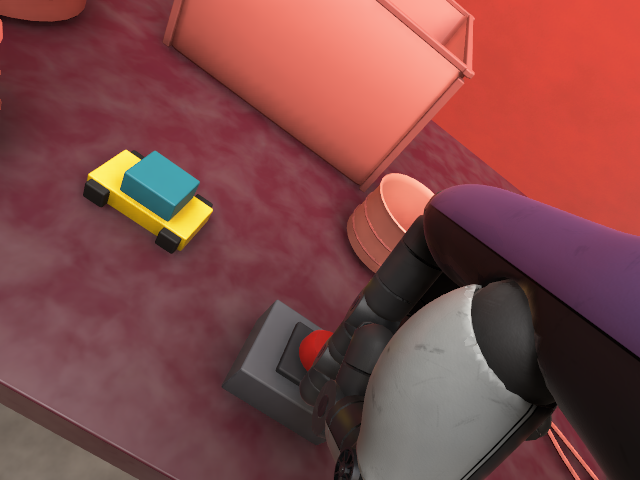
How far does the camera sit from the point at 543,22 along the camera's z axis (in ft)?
3.765

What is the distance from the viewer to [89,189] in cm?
35.3

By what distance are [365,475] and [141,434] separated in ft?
0.681

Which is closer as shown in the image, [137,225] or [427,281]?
[427,281]

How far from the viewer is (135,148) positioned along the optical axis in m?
0.428

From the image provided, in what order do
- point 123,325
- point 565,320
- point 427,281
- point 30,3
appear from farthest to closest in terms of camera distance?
point 30,3, point 123,325, point 427,281, point 565,320

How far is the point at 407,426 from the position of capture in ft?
0.417

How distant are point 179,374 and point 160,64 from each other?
0.420m

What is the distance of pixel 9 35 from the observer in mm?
426

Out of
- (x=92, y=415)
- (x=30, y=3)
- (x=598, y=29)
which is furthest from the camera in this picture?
(x=598, y=29)

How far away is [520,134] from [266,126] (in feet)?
3.628

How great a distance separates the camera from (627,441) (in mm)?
79

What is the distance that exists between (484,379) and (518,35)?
4.491 feet

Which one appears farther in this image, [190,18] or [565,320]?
[190,18]

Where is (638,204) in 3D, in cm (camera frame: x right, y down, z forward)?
(111.4, -12.4, 137.9)

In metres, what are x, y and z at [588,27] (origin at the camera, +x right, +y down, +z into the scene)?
(0.766, -0.606, 1.124)

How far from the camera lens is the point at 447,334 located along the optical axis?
0.404 ft

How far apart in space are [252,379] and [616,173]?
1.517 meters

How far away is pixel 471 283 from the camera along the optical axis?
151mm

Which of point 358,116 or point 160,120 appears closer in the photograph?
point 160,120

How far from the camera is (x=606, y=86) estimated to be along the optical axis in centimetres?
119.7

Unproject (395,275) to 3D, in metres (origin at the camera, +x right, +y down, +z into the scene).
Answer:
(0.043, 0.020, 0.224)

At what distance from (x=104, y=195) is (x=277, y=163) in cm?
24.2
